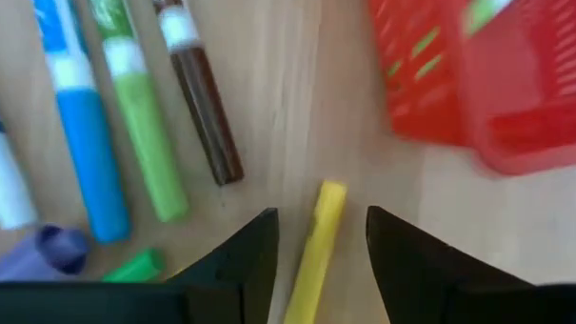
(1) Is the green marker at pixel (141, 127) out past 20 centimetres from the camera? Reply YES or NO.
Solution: NO
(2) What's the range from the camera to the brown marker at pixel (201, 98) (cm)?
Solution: Roughly 9.8 centimetres.
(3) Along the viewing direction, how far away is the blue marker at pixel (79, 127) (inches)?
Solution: 3.6 inches or so.
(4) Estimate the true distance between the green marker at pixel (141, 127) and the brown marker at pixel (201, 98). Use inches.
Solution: approx 0.8 inches
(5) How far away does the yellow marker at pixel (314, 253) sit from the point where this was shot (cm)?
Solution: 10.5 centimetres, roughly.
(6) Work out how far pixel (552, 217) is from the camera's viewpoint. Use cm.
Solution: About 12.3 centimetres from the camera.
